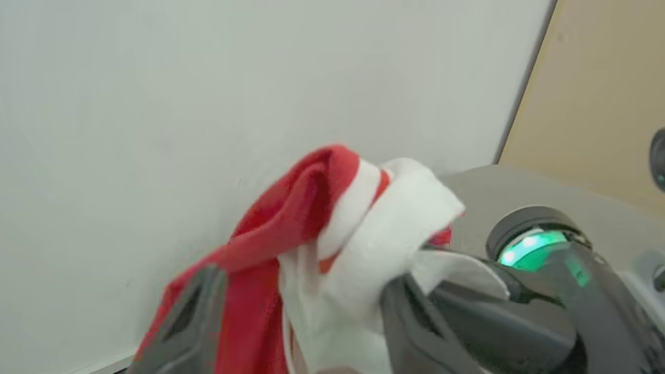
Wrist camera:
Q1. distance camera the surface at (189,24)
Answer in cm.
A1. Roughly 61.6 cm.

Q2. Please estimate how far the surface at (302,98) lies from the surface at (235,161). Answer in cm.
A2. Roughly 17.9 cm.

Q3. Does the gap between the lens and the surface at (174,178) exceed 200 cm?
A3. No.

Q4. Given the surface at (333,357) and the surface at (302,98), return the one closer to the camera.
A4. The surface at (333,357).

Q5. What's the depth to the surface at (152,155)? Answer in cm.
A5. Roughly 62.9 cm.

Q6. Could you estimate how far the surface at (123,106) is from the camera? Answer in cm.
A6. Roughly 57.4 cm.

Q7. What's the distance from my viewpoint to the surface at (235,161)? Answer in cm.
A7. Roughly 75.9 cm.

